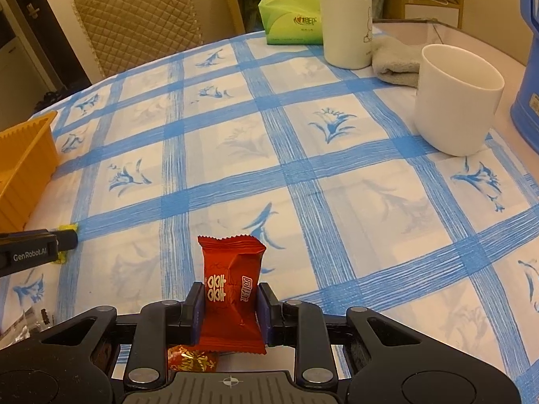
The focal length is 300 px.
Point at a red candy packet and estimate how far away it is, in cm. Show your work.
Pixel: (231, 274)
Edges: (228, 351), (232, 236)
Apparent size = sqrt((232 - 228)^2 + (351 - 236)^2) = 115 px
Real size: about 5.5 cm
Distance = focal length * real size / apparent size = 300 * 5.5 / 115 = 14.3 cm
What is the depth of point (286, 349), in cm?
17.0
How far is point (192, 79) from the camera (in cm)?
39.9
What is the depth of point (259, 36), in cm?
45.0
